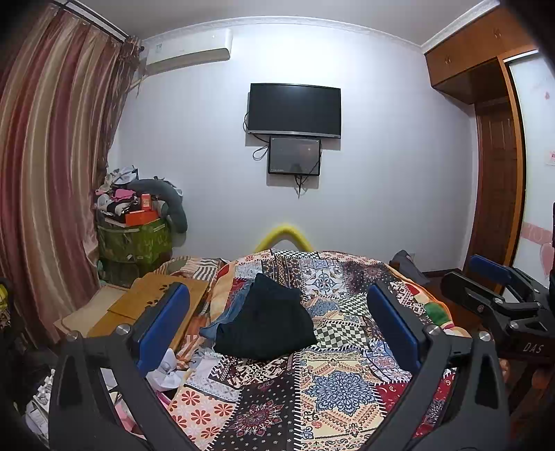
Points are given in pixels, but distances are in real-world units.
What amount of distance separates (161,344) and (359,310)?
682 millimetres

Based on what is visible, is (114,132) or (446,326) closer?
(446,326)

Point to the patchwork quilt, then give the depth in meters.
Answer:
[332,391], 0.285 meters

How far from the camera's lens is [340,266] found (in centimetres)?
95.9

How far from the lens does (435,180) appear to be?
1630mm

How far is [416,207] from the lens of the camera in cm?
169.9

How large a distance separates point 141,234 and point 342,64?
6.975ft

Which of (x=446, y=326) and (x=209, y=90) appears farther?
(x=209, y=90)

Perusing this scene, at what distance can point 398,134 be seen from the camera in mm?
1546

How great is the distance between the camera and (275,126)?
149.9cm

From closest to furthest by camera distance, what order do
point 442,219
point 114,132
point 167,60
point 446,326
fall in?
point 446,326 → point 167,60 → point 114,132 → point 442,219

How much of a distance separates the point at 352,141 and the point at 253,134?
2.617ft

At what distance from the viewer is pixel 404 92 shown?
1.442 m

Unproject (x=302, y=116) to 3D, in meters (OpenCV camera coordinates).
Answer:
(0.179, -0.815, 1.478)

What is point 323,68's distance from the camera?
142.9cm

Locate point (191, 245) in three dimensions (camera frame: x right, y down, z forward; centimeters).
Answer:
(-77.9, 19.3, 178.9)

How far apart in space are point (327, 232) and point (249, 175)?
797 millimetres

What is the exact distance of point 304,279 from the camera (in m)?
0.886
